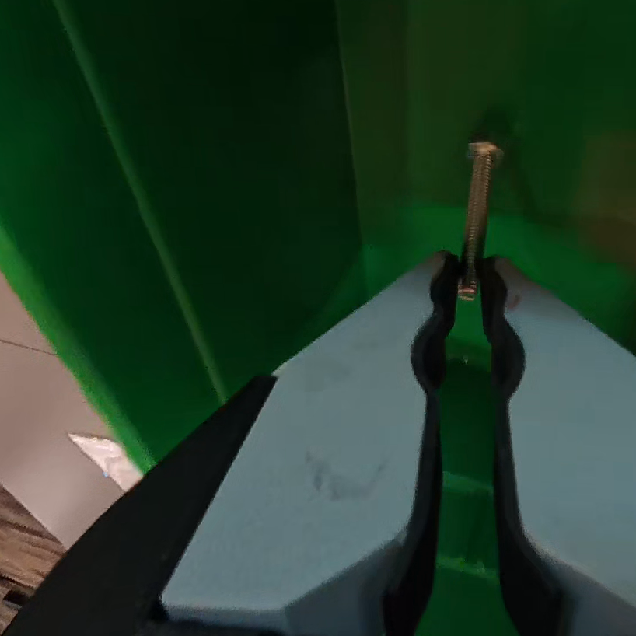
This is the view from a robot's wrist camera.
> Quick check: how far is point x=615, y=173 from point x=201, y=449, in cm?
12.9
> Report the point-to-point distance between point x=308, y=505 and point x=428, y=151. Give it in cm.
12.7
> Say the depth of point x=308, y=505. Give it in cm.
7.8
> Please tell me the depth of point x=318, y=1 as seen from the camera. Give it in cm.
15.7
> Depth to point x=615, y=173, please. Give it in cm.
15.5
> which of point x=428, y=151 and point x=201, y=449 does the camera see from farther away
point x=428, y=151
